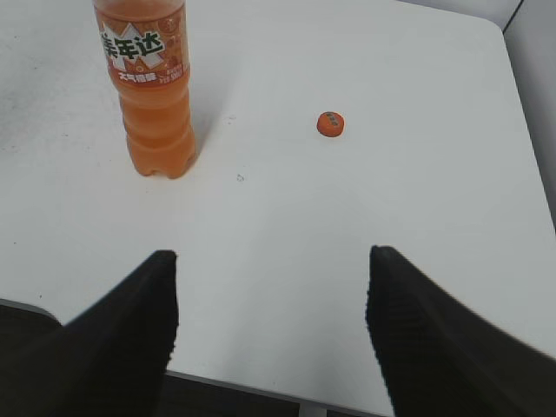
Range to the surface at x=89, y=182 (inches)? Roughly 15.9 in.
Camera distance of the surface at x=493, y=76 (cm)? It's about 58.4 cm away.
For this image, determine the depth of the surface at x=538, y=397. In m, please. About 0.058 m.
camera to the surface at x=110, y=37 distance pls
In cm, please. 29.6 cm or so.
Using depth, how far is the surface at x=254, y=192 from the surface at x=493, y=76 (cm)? About 38.7 cm, straight-line.
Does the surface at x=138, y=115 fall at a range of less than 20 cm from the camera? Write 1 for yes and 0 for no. 0
